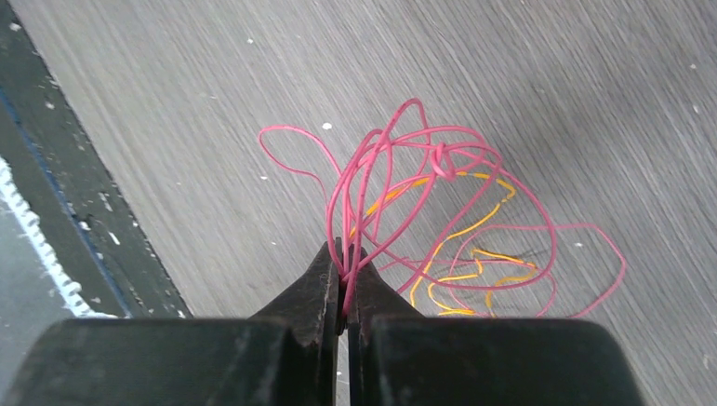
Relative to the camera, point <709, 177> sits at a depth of twenty-two centimetres.
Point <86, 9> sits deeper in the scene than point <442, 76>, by seven centimetres.
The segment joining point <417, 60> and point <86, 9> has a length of twenty-seven centimetres.
